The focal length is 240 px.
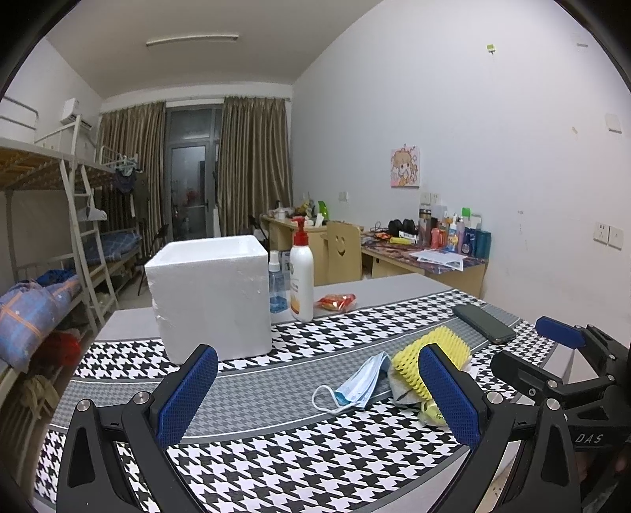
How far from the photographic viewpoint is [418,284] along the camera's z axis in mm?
692

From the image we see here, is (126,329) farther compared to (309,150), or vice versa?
(309,150)

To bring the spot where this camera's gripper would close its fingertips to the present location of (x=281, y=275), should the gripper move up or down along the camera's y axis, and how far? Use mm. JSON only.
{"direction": "up", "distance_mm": 33}

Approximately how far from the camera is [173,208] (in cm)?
331.1

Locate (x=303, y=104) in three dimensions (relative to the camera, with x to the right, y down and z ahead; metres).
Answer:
(-0.217, -2.585, 3.026)

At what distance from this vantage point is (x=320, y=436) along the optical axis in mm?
220

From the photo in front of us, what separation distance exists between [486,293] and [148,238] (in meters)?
4.09

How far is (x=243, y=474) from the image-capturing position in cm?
16.4

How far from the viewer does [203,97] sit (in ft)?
9.29

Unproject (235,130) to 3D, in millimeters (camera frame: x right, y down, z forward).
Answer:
(-1300, -2292, 3196)

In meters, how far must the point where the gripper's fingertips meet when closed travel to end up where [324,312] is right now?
0.39

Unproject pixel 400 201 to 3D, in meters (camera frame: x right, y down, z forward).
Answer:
(0.623, -0.553, 1.690)

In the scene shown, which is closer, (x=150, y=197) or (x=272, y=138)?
(x=150, y=197)

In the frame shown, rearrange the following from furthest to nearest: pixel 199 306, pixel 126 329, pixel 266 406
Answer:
pixel 126 329 > pixel 199 306 > pixel 266 406

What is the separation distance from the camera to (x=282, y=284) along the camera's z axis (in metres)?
0.51

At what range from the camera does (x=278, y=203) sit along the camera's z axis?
3.59 m

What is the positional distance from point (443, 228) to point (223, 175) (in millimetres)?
3290

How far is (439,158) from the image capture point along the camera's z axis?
50.28 inches

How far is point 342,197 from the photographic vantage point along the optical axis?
8.082 feet

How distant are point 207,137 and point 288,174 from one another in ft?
5.04

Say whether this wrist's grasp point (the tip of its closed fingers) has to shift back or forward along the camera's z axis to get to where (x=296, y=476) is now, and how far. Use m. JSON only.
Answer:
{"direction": "forward", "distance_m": 0.039}

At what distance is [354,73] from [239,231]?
2.79m

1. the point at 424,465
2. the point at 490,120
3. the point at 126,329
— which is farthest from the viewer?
the point at 490,120

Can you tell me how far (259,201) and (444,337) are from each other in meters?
3.80

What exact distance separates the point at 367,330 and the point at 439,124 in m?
1.48

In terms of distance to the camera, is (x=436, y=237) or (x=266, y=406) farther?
(x=436, y=237)

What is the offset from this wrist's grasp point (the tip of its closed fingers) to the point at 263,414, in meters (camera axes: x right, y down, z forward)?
(-0.063, 0.129, 0.116)
